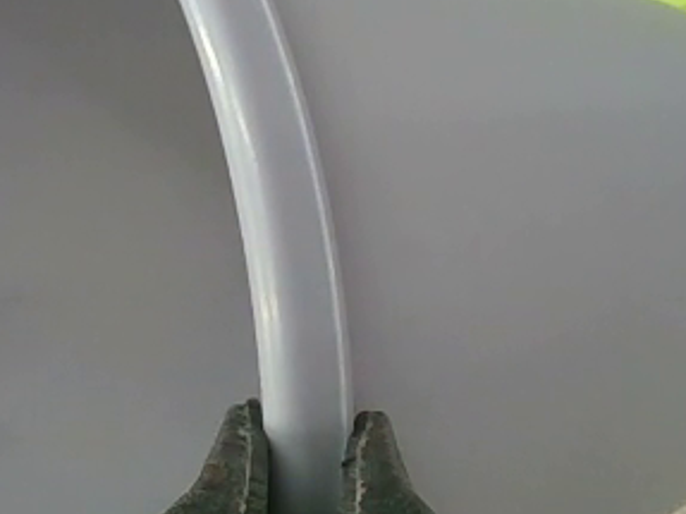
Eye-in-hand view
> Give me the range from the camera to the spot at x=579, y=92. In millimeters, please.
approx. 200 mm
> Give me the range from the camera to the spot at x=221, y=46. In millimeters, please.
approx. 138 mm
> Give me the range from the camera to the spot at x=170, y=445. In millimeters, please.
approx. 314 mm
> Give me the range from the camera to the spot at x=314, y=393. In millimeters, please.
approx. 130 mm
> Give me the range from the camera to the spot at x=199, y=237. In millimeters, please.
approx. 320 mm
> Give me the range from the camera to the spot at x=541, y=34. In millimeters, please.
approx. 203 mm
